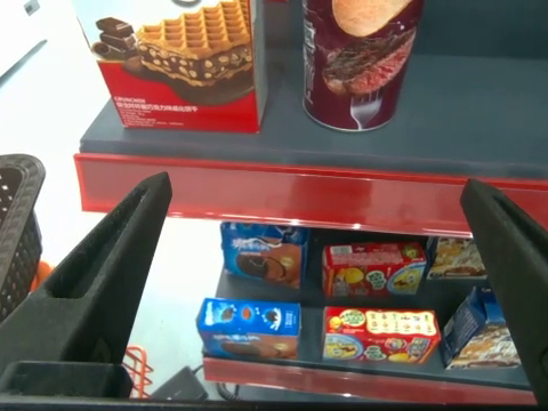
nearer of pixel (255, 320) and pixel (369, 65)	pixel (369, 65)
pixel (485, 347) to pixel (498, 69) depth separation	160 mm
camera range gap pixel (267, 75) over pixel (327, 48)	78 mm
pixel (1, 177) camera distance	323 mm
